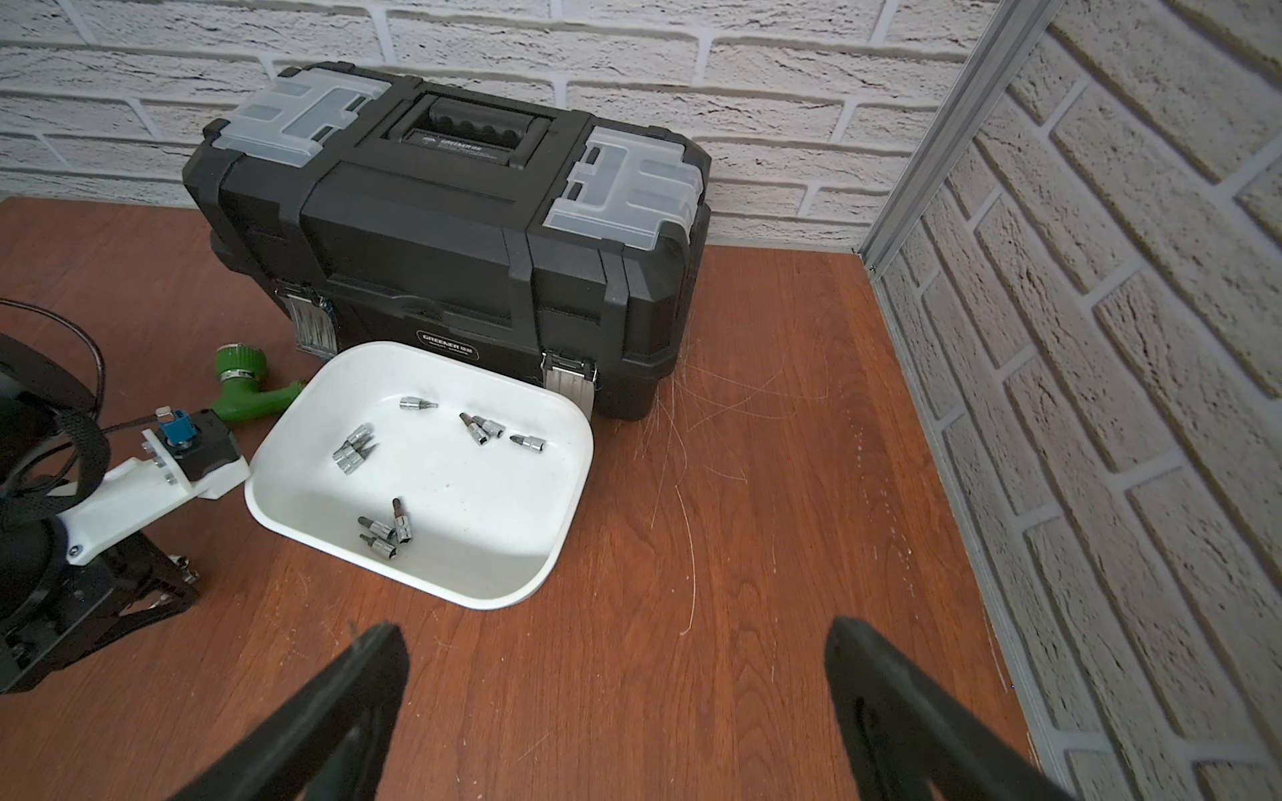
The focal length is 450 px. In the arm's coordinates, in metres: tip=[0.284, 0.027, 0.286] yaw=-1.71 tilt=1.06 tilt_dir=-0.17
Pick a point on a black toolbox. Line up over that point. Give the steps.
Black toolbox: at (487, 229)
Where the gripper would land: (599, 698)
Offset right in the picture ≈ -0.090 m
Offset up in the picture ≈ 0.254 m
Picture right, in the arm's axes = (cos(yaw), sin(yaw)) = (cos(-1.71), sin(-1.71)) = (-0.139, -0.990)
Picture up, in the arm's axes = (-sin(yaw), cos(yaw)) = (0.990, -0.139)
Move = offset right × picture right + offset up × picture up = -0.090 × (-0.139, -0.990) + 0.254 × (0.990, -0.139) = (0.264, 0.054) m
New position = tip + move = (0.284, 0.027) + (0.264, 0.054) = (0.548, 0.081) m
Length of the move = √(0.264² + 0.054²) = 0.269 m
Lined up before moving (within 0.02 m)? 0.269 ≥ 0.02, so no
